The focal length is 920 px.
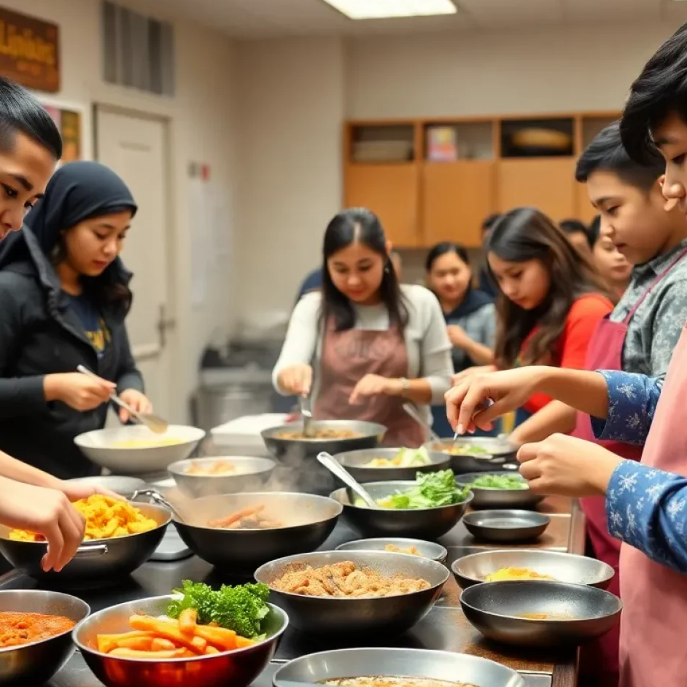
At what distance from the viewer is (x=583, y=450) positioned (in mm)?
1383

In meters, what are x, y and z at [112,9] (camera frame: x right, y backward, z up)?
(-1.37, -5.50, 1.99)

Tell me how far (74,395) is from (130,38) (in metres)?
3.83

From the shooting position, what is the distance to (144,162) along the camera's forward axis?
602 centimetres

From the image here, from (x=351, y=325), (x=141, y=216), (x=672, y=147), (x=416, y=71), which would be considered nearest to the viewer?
(x=672, y=147)

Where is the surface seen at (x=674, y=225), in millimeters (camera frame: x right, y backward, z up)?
(782, -2169, 278)

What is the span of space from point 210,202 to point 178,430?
14.1 ft

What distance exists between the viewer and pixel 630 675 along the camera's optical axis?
1.51 meters

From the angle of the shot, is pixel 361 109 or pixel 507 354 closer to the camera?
pixel 507 354

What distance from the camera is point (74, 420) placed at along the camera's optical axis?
2769mm

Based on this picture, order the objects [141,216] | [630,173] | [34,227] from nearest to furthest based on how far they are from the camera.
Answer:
[630,173] → [34,227] → [141,216]

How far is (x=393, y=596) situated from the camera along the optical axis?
1.41 m

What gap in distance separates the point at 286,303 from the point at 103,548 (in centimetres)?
587

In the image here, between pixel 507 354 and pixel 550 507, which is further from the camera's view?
pixel 507 354

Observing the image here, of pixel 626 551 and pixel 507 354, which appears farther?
pixel 507 354

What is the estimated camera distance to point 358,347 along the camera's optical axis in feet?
11.2

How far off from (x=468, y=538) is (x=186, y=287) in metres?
4.66

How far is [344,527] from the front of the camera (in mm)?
2188

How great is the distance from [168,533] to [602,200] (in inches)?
51.0

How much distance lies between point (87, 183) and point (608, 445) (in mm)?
1677

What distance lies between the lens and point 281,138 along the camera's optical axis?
24.0 feet

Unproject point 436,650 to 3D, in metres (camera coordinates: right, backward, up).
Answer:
(0.14, -1.34, -0.45)

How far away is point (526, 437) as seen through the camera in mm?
2555
